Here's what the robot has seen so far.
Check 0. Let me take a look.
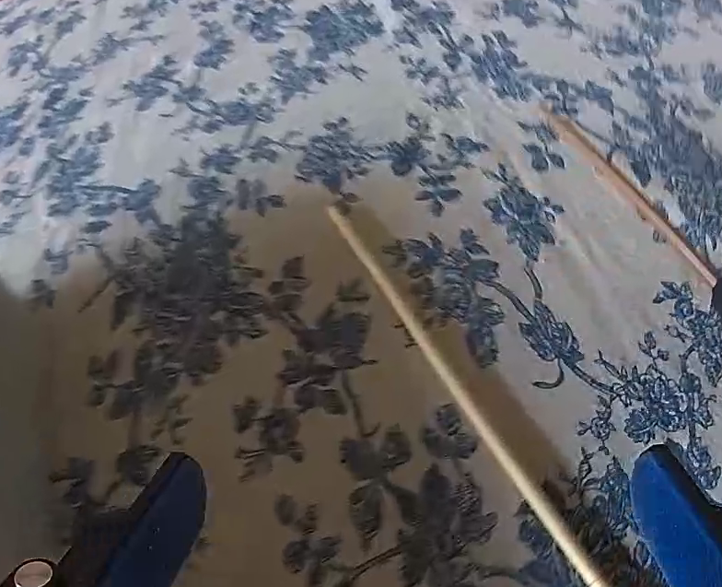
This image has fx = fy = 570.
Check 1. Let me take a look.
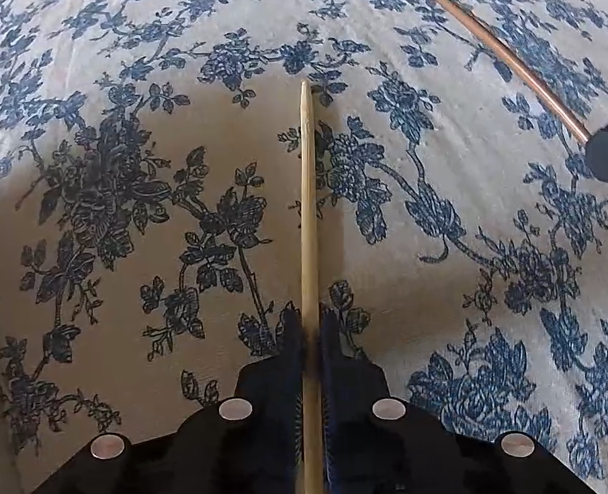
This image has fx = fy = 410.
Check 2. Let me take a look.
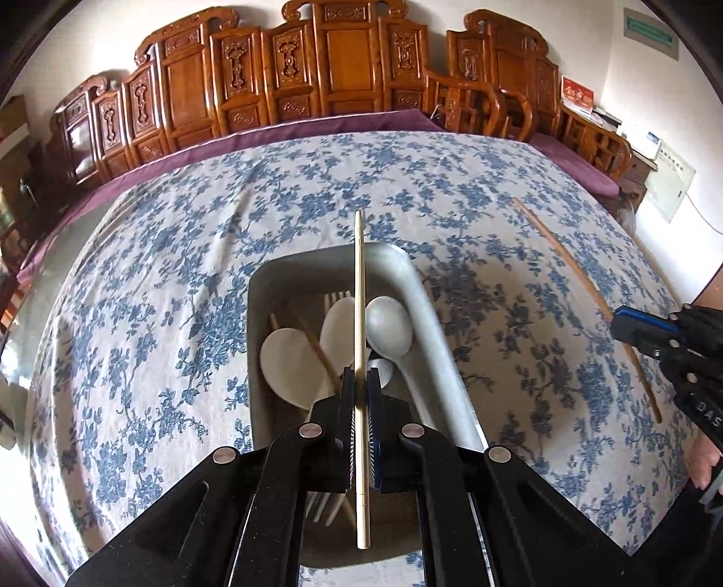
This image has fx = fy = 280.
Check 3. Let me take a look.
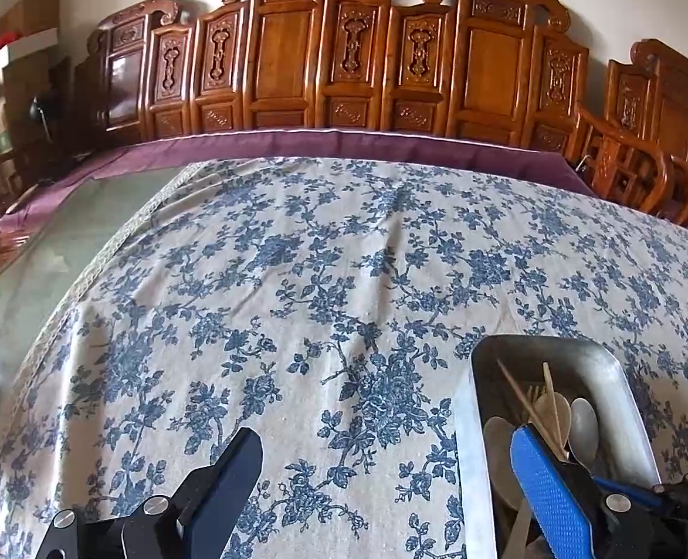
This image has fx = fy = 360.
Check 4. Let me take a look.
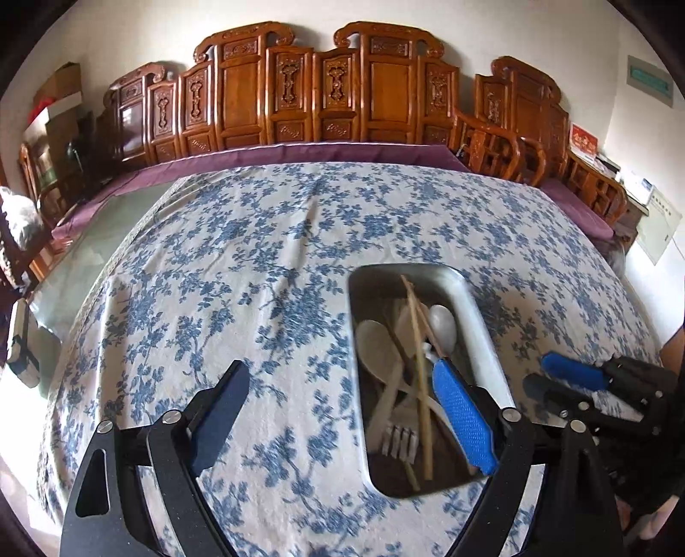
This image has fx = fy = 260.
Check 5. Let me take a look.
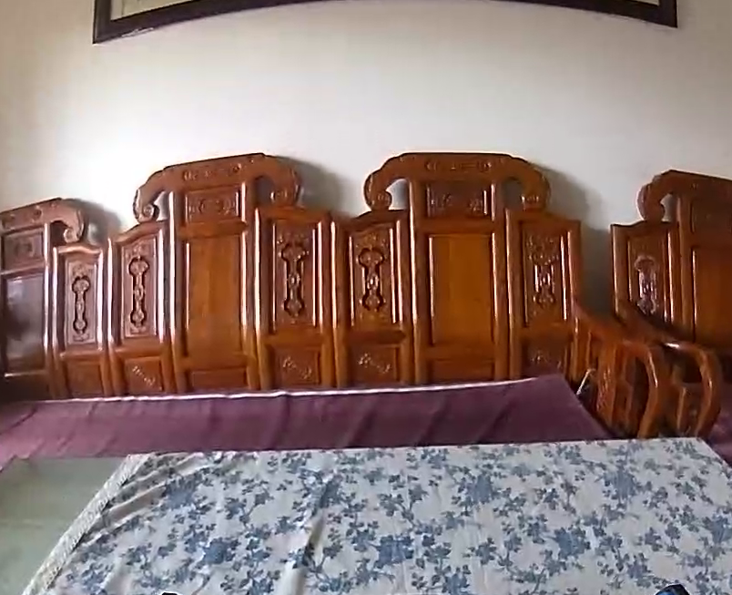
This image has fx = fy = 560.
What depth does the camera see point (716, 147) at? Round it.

about 149 centimeters

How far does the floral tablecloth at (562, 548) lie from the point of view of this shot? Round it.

about 61 centimeters

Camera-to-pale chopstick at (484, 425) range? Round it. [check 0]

about 17 centimeters

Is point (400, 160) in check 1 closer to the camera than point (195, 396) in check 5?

yes

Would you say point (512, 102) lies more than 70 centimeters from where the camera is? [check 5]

yes

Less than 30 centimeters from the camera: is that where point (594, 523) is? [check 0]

yes

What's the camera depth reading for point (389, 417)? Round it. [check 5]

about 129 centimeters

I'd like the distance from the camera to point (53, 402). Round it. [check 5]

about 155 centimeters

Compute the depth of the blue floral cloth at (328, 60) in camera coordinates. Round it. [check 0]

about 29 centimeters

